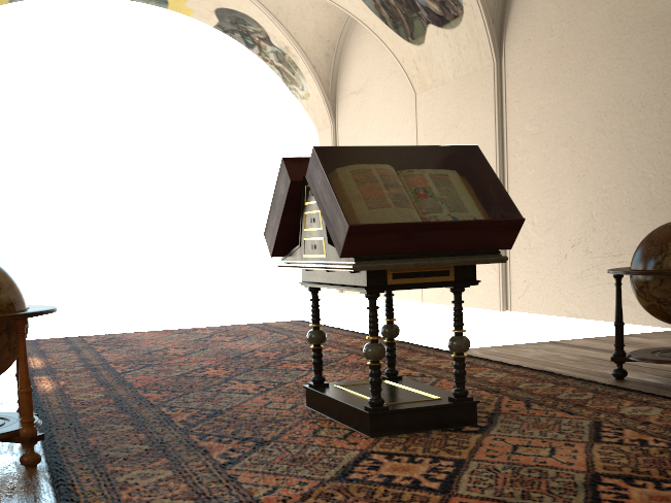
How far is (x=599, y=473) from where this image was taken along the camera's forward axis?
4888 millimetres

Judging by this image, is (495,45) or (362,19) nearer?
(495,45)

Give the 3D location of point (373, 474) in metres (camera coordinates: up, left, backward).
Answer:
(-1.25, -0.21, -5.05)

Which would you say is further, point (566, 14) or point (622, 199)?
point (566, 14)

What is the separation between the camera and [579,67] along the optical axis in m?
13.7

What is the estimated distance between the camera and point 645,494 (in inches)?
176

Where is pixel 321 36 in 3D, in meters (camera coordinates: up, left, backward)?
(5.05, 0.35, -22.03)

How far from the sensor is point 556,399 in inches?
281

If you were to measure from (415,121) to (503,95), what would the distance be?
125 inches

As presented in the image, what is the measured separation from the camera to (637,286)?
783 centimetres

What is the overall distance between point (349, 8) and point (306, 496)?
15.4 m

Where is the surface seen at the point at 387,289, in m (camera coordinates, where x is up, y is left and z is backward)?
(-0.25, -0.34, -6.01)

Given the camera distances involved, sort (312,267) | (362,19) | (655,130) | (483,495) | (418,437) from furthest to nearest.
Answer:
(362,19) > (655,130) > (312,267) > (418,437) > (483,495)

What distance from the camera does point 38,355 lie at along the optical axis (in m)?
11.7

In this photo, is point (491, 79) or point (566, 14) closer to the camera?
point (566, 14)

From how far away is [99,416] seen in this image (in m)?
7.14

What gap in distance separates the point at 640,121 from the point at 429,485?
9036 millimetres

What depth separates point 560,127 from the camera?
560 inches

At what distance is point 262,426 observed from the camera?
652 centimetres

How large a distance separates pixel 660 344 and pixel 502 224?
5251 mm

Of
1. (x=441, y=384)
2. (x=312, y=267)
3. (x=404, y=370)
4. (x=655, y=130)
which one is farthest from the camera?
(x=655, y=130)

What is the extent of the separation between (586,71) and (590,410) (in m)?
8.09

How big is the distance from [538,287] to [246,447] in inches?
389
